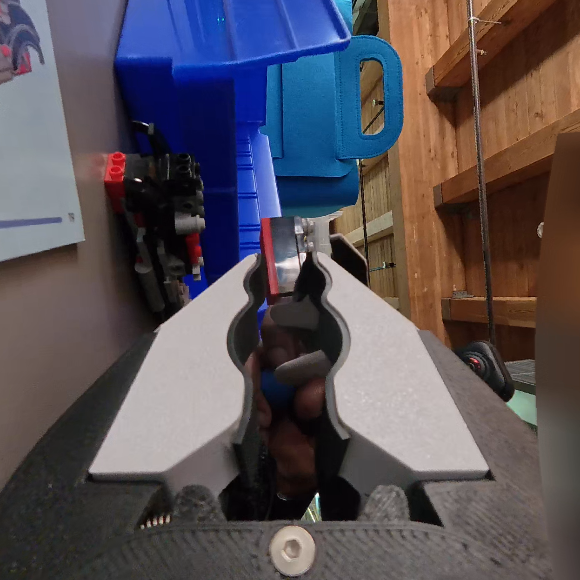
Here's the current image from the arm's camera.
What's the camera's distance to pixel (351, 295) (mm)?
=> 109
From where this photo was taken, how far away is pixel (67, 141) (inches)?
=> 4.2
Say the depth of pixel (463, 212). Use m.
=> 4.110
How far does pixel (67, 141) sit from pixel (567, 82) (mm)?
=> 3732
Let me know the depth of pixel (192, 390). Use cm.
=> 7.9
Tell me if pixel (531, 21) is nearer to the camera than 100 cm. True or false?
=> false
